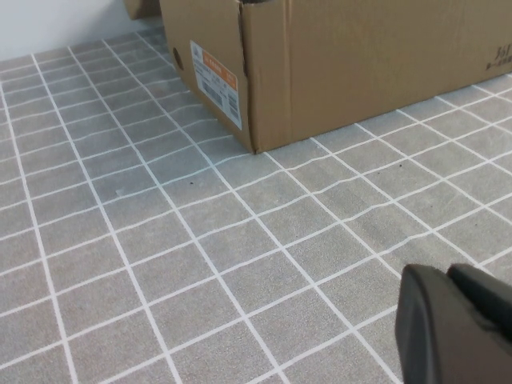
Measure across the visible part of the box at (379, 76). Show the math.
True size: about 32.8 cm
Endpoints: (182, 76), (494, 76)
Size in the image = 494 - 182 = 312 px
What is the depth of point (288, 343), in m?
0.270
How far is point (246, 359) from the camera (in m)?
0.264
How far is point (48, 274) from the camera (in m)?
0.328
